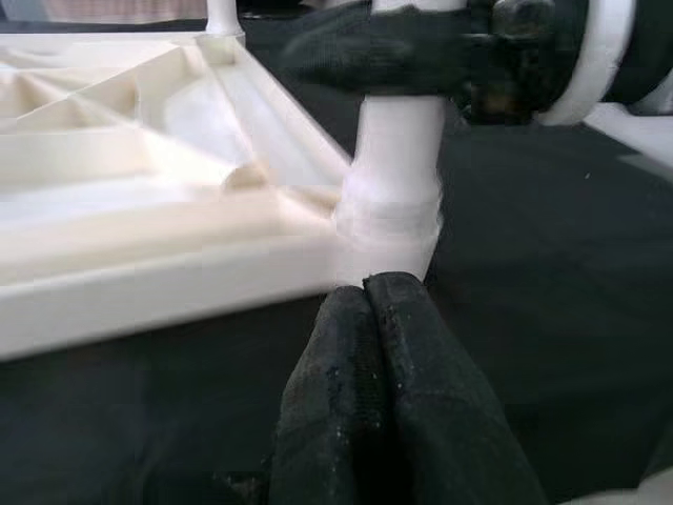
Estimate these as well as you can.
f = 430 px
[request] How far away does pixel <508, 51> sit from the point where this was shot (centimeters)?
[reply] 13.8
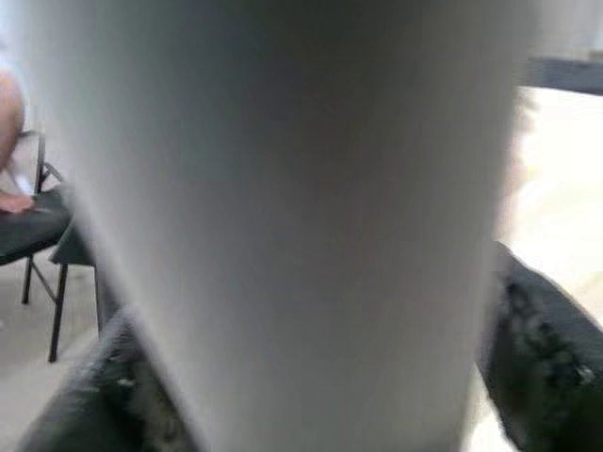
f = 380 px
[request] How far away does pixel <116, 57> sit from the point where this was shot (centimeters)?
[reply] 3.9
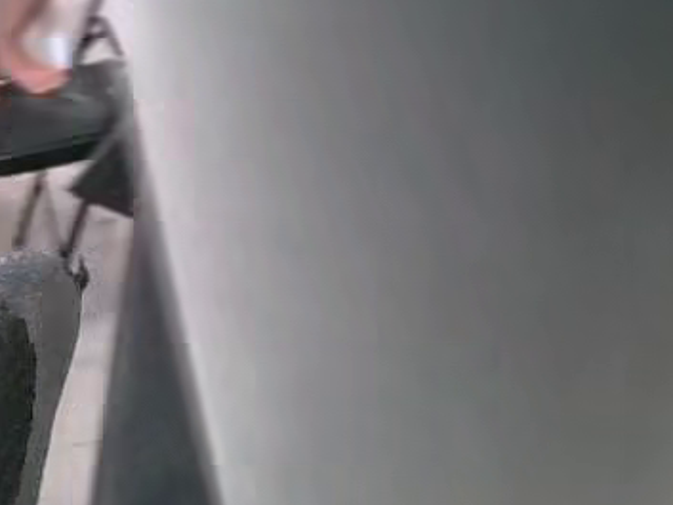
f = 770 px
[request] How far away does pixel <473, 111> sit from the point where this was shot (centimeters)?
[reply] 4.4
